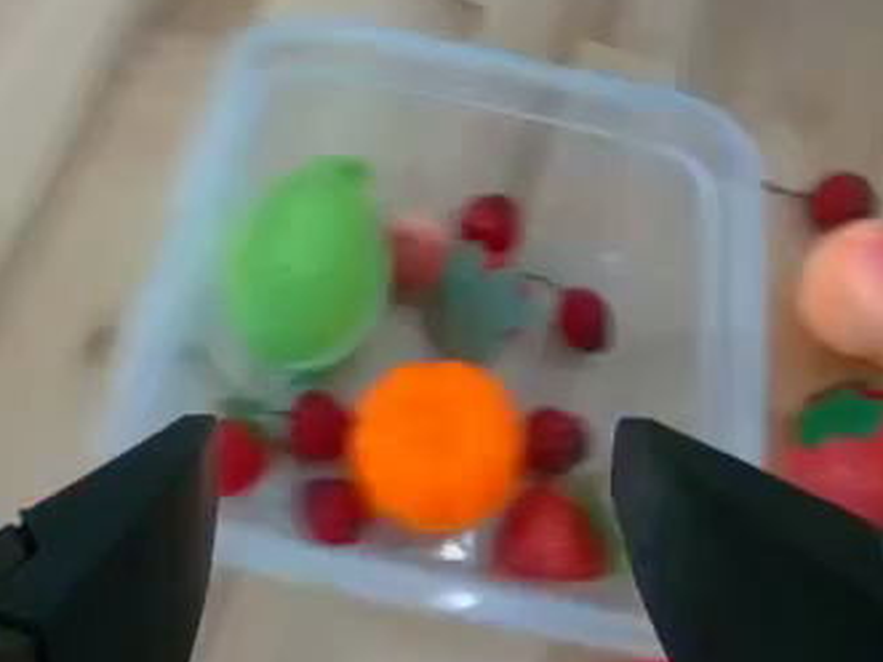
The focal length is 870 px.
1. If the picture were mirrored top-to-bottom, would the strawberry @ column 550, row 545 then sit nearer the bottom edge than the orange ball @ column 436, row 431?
No
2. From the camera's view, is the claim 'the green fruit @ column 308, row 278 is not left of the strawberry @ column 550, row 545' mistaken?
Yes
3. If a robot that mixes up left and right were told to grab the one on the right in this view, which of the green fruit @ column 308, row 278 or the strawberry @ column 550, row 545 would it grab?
The green fruit
